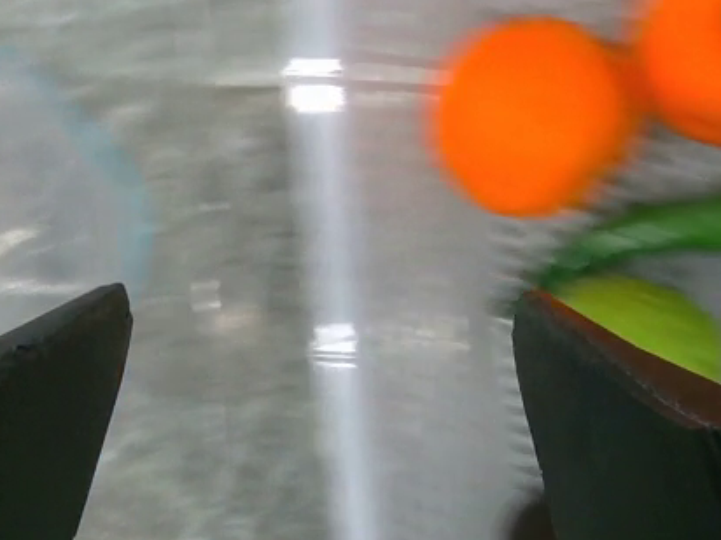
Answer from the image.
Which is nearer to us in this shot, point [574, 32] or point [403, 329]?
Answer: Point [574, 32].
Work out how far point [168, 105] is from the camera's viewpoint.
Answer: 0.374 meters.
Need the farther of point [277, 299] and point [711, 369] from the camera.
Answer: Point [277, 299].
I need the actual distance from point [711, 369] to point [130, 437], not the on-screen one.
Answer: 0.330 meters.
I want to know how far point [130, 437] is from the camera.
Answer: 0.429 meters.
